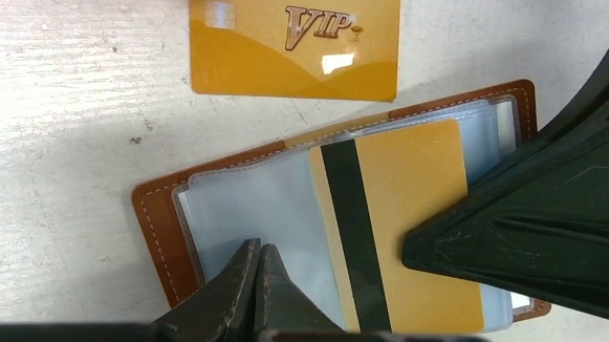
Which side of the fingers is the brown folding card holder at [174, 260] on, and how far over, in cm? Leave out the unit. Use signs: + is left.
3.0
